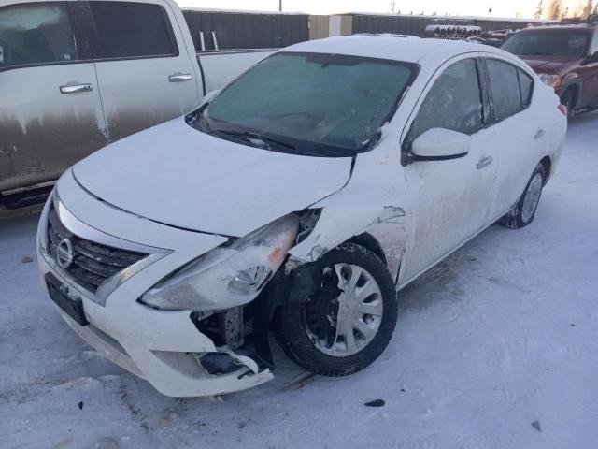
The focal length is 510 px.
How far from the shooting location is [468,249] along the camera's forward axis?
428cm

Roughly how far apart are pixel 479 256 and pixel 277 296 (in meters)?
2.38

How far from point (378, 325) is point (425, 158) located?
94cm

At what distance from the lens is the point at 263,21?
13.3 meters

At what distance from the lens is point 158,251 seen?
7.02ft

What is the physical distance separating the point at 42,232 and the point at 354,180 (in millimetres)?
1652

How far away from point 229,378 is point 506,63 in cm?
320

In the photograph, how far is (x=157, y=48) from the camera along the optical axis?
4.82 m

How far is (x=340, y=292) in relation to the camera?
2566 millimetres

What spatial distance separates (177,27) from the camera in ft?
16.3

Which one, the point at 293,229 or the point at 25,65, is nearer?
the point at 293,229

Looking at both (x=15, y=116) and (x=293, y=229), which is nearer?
(x=293, y=229)

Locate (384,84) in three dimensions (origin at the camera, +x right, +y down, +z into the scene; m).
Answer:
(0.51, -0.83, 3.05)

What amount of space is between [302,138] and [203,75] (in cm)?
255

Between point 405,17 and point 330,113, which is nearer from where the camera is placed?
point 330,113

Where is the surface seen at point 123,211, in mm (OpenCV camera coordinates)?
(-800, -58, 2340)

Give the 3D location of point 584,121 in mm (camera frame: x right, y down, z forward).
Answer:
(5476, -1981, 9828)

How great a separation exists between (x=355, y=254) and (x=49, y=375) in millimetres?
1714

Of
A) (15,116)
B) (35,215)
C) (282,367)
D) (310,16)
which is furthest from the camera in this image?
(310,16)

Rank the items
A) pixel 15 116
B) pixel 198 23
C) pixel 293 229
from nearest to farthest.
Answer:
pixel 293 229, pixel 15 116, pixel 198 23

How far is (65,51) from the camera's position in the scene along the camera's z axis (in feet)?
13.9

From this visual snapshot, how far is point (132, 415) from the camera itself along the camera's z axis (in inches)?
96.0

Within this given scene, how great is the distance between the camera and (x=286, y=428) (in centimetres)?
241
